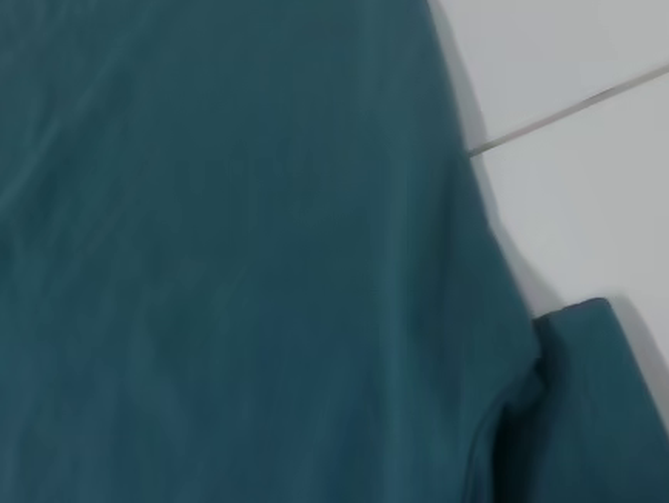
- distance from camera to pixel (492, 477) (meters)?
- Approx. 0.230 m
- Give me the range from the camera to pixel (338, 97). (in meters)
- Approx. 0.335 m
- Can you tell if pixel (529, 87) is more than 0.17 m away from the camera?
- Yes
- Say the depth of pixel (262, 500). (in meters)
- Approx. 0.257 m
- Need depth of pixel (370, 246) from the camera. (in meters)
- Approx. 0.289 m
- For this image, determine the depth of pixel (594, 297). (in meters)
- Approx. 0.249 m
